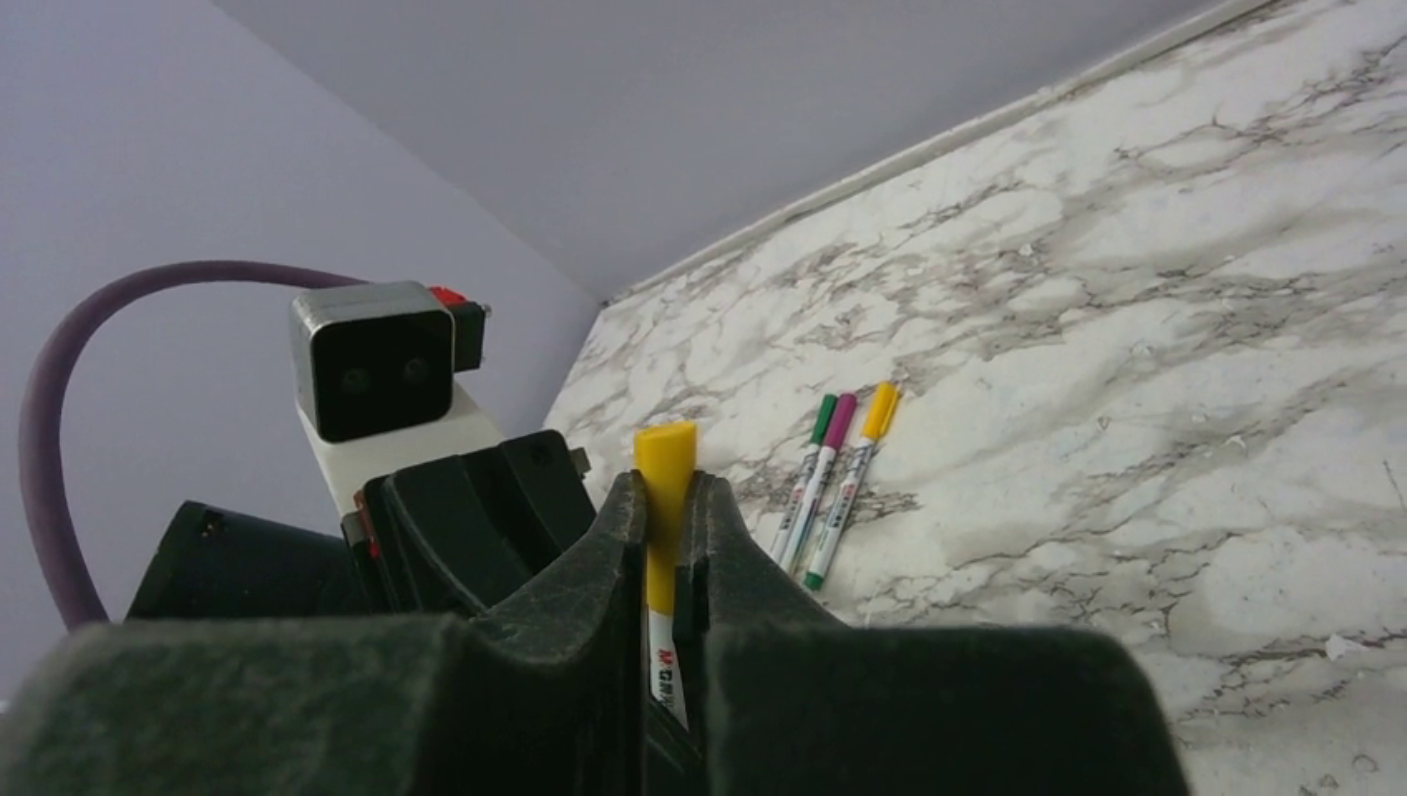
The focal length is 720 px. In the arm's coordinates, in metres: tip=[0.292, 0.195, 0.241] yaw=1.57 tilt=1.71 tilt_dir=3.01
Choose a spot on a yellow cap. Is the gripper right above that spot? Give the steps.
Yellow cap: at (886, 397)
Going straight down, the gripper lands at: (675, 491)
Gap right in the image ~ -0.034 m (as if seen from straight overhead; perspective puts the point's pixel right of the landing spot)
Gap up in the image ~ 0.253 m
Image right, in the arm's axes = (cos(yaw), sin(yaw)) = (cos(1.57), sin(1.57)) = (0.001, 1.000)
Image up, in the arm's axes = (-sin(yaw), cos(yaw)) = (-1.000, 0.001)
Move = gap right * image right + gap up * image up = -0.034 * (0.001, 1.000) + 0.253 * (-1.000, 0.001) = (-0.253, -0.034) m
New position = tip + move = (0.292, 0.195) + (-0.253, -0.034) = (0.039, 0.161) m
Length of the move = sqrt((-0.253)**2 + (-0.034)**2) = 0.255 m
Lined up (within 0.02 m)? 0.255 >= 0.02, so no
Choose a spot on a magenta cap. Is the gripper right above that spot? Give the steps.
Magenta cap: at (842, 415)
Going straight down, the gripper lands at: (675, 491)
Gap right in the image ~ -0.067 m (as if seen from straight overhead; perspective puts the point's pixel right of the landing spot)
Gap up in the image ~ 0.261 m
Image right, in the arm's axes = (cos(yaw), sin(yaw)) = (cos(1.57), sin(1.57)) = (0.001, 1.000)
Image up, in the arm's axes = (-sin(yaw), cos(yaw)) = (-1.000, 0.001)
Move = gap right * image right + gap up * image up = -0.067 * (0.001, 1.000) + 0.261 * (-1.000, 0.001) = (-0.261, -0.067) m
New position = tip + move = (0.292, 0.195) + (-0.261, -0.067) = (0.031, 0.128) m
Length of the move = sqrt((-0.261)**2 + (-0.067)**2) = 0.269 m
Lined up (within 0.02 m)? 0.269 >= 0.02, so no
